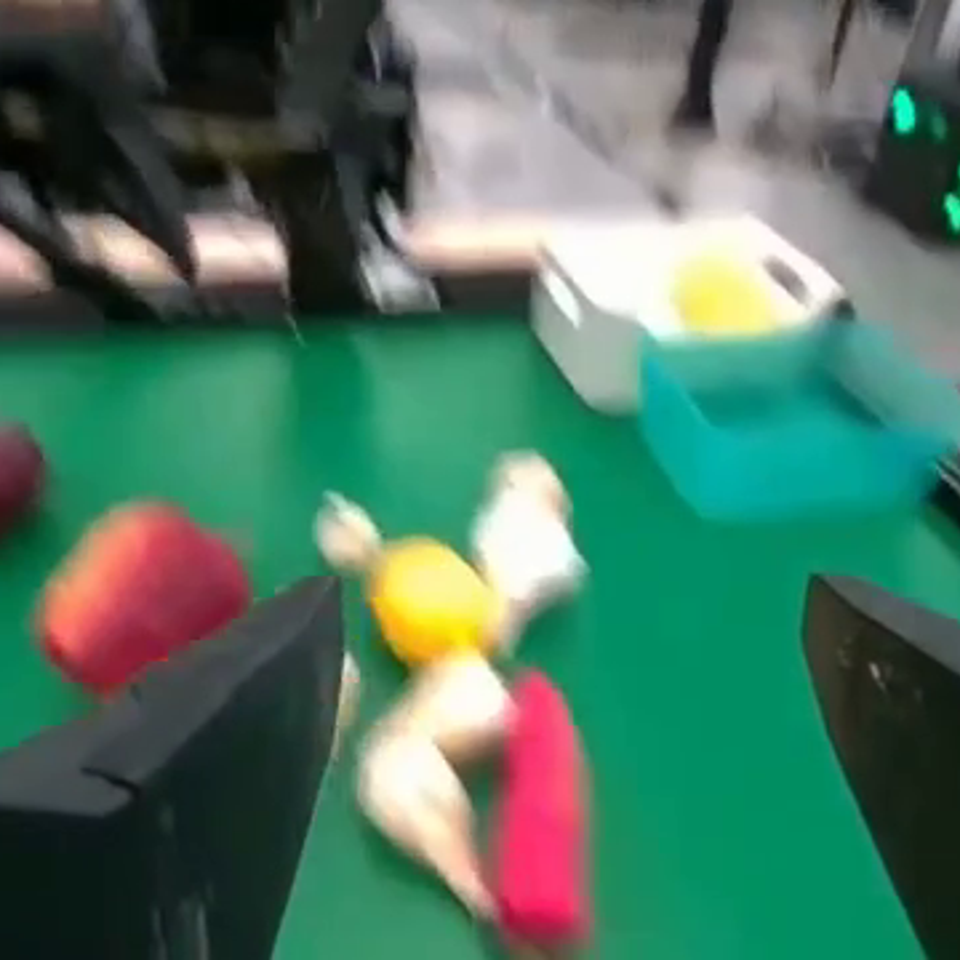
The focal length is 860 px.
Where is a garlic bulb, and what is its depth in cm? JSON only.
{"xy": [414, 798], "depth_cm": 33.8}
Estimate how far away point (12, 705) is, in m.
0.39
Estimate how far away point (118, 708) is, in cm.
7.4
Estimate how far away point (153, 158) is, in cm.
33.6
